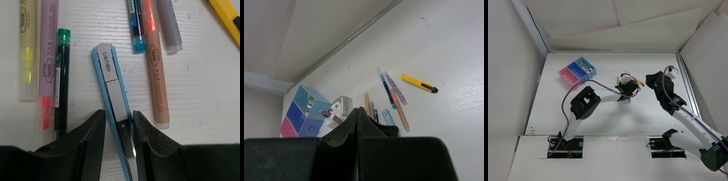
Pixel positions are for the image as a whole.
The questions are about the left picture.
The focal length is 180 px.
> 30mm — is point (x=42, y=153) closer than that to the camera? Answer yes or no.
No.
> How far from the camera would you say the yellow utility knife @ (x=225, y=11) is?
Approximately 156mm.
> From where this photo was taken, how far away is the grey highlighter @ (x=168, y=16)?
Approximately 146mm.
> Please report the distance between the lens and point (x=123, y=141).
Approximately 146mm.
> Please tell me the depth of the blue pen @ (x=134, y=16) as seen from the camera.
Approximately 144mm.
